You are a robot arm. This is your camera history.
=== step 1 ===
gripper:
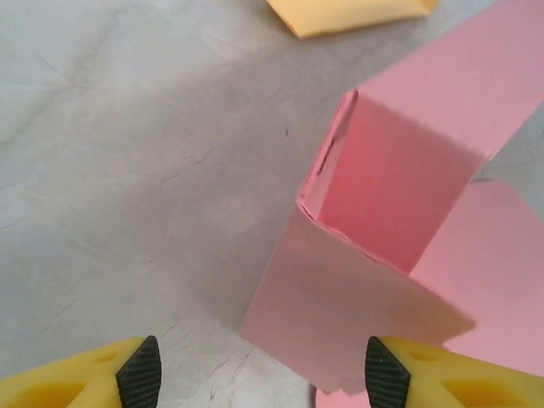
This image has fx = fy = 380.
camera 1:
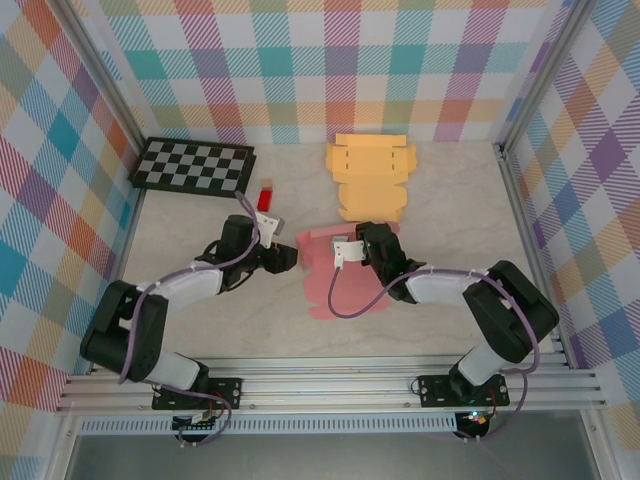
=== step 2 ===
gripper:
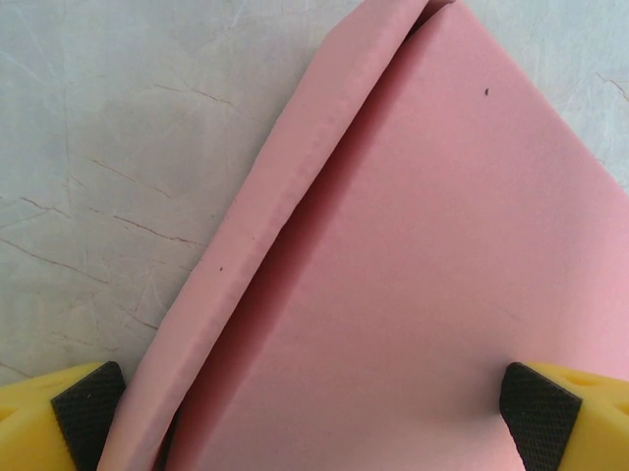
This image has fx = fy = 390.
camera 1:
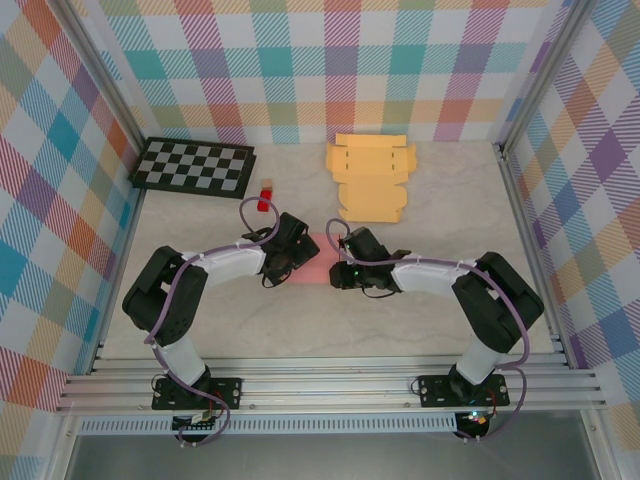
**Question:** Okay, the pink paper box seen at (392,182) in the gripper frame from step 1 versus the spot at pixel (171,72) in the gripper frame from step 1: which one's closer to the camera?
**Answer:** the pink paper box seen at (392,182) in the gripper frame from step 1

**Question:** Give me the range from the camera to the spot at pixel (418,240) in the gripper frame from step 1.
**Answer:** approximately 11.1 cm

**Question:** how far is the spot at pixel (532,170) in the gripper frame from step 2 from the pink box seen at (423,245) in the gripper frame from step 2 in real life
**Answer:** approximately 3.5 cm

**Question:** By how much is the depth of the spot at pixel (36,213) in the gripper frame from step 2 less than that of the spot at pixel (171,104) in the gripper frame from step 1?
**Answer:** 12.2 cm

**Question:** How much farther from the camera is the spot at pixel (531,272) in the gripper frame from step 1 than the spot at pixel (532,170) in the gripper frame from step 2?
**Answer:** 16.7 cm

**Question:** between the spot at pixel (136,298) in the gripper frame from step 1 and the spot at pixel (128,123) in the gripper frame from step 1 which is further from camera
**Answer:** the spot at pixel (128,123) in the gripper frame from step 1

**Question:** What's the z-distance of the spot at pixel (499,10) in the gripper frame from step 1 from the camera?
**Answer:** approximately 14.7 cm

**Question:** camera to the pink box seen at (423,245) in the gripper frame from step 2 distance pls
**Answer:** approximately 7.8 cm

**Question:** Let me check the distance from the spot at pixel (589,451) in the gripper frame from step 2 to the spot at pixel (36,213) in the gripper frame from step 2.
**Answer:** approximately 11.4 cm

